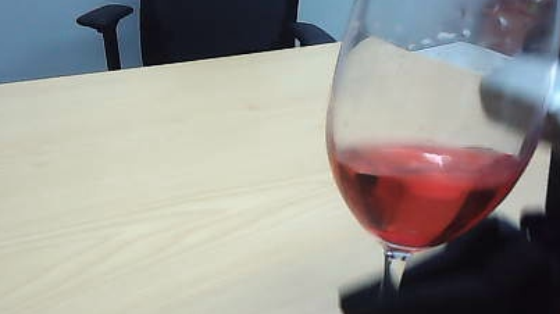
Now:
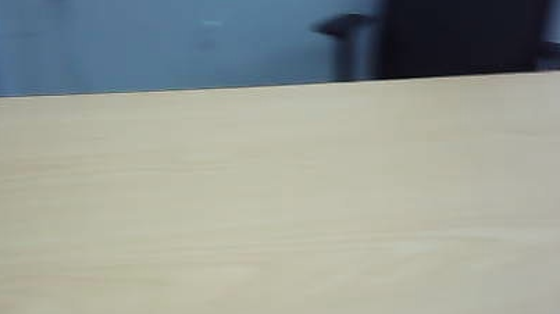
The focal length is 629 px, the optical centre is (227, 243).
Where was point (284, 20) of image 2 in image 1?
[45, 12]
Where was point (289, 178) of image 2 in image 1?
[15, 175]
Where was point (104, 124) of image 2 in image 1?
out of view
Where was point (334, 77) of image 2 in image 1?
[102, 66]
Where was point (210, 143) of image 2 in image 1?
out of view
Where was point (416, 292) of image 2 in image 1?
[133, 272]
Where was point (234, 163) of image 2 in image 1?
out of view
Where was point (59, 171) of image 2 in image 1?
out of view
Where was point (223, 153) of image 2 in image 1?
out of view
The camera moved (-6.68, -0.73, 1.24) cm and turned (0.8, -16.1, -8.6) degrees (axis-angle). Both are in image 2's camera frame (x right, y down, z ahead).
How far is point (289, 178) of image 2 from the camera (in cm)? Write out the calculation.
In image 1: (15, 175)
Lens distortion: small
Without the rotation = (15, 175) rotated by (-0.8, 16.1, 8.6) degrees = (210, 171)
Shift in x = 210 - 289 = -79 px
Pixels from centre = 210 - 227 = -17 px
Depth = (focal length * move right - pixels from centre * move ahead) / shift = (629 * (-6.68) - (-17) * 1.24) / (-79) = (-4201.72 - (-21.08)) / (-79) = -4180.64 / (-79) = 52.9 cm
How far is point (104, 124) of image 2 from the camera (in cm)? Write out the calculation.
In image 1: out of view, so can't triangulate
Estimated depth ≈ 62.5 cm
